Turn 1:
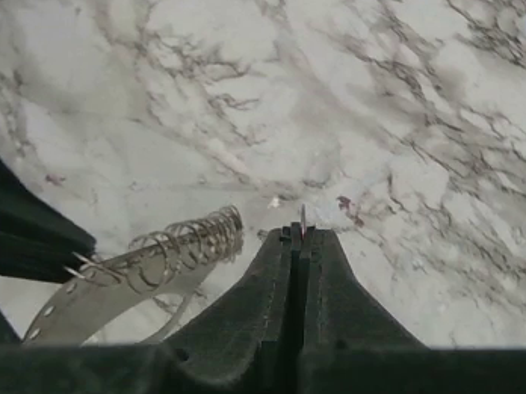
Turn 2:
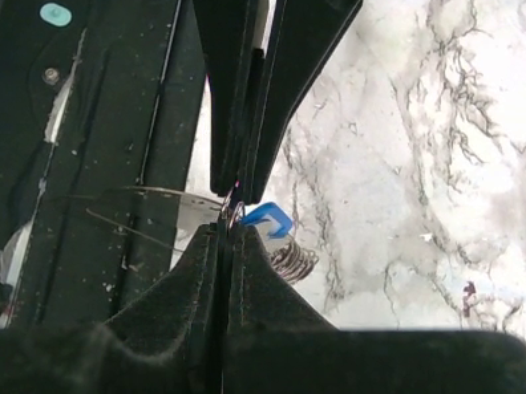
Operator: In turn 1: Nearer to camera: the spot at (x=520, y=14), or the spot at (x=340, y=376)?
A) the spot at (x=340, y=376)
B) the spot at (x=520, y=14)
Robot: A) the spot at (x=340, y=376)
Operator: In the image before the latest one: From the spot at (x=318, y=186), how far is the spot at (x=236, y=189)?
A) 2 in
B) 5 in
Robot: A) 2 in
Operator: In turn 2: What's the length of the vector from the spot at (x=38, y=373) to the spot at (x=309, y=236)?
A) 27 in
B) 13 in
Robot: B) 13 in
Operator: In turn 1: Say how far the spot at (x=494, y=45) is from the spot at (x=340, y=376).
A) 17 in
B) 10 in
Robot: A) 17 in
